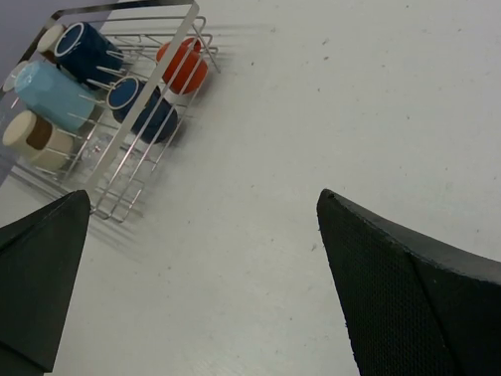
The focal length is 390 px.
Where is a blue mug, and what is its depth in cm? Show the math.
Location: (83, 50)
Endpoints: (73, 75), (105, 38)
Apparent size = √((105 - 73)² + (75 - 38)²) = 49 px
True size ≈ 8.2 cm
Distance = focal length · true size / apparent size = 390 · 8.2 / 49 = 65.3 cm
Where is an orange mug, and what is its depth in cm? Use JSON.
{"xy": [191, 62], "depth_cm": 51.9}
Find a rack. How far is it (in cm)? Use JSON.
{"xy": [102, 169], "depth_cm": 43.7}
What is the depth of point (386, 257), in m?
0.094
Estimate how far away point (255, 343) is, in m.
0.355
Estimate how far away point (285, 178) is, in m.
0.423
